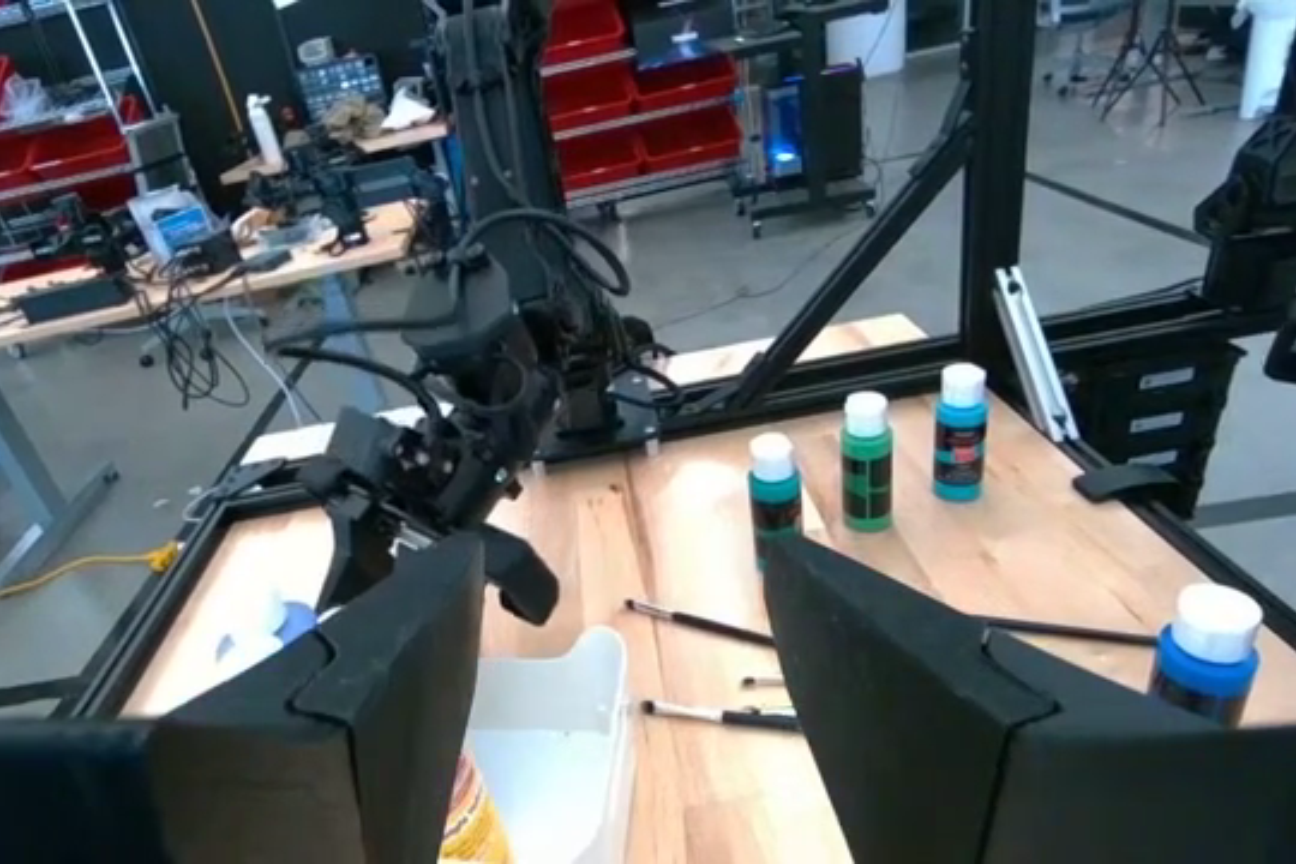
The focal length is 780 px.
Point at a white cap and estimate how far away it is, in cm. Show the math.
Location: (1215, 625)
Edge pixels: (1204, 658), (1227, 589)
Apparent size = sqrt((1227 - 1204)^2 + (658 - 589)^2) = 73 px
Actual size: about 3.0 cm
Depth = focal length * actual size / apparent size = 780 * 3.0 / 73 = 32.1 cm
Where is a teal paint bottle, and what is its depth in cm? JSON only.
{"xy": [966, 409], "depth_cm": 53.4}
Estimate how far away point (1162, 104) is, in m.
4.164
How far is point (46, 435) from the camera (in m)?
3.463
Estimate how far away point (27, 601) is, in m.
2.310
